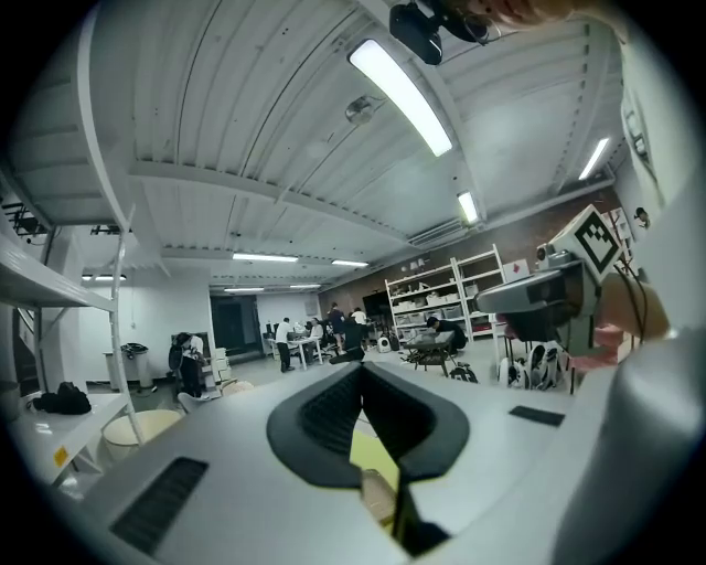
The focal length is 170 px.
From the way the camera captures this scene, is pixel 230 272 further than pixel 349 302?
No

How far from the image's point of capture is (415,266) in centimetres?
441.8

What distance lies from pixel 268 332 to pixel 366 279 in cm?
367.5

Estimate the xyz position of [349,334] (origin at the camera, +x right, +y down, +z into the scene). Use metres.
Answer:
(-0.122, 1.003, 3.073)

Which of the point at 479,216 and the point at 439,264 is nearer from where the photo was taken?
the point at 479,216

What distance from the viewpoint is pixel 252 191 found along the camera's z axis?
5.066ft

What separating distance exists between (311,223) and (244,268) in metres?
2.514

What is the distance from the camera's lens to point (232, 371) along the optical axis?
3.835 metres

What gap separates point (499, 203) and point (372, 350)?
508.9cm

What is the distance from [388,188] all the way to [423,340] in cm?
231.7

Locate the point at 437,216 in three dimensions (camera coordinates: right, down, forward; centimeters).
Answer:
(183.9, -147.3, 339.1)

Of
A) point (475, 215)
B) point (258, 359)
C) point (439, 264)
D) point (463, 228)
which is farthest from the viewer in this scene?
point (258, 359)

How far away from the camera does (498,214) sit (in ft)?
10.174

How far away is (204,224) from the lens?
198.6cm

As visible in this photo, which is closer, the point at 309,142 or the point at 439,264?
the point at 309,142

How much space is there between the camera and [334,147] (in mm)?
1459

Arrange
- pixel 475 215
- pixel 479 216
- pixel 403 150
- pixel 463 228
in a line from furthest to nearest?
1. pixel 463 228
2. pixel 479 216
3. pixel 475 215
4. pixel 403 150

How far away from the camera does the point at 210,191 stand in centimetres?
147.9

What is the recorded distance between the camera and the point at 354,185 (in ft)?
6.985

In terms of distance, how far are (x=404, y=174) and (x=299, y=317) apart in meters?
4.845

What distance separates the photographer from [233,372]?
373.9 cm

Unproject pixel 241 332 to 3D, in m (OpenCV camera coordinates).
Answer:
(-3.707, 1.640, 4.659)

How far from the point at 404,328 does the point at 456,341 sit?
1.967 m
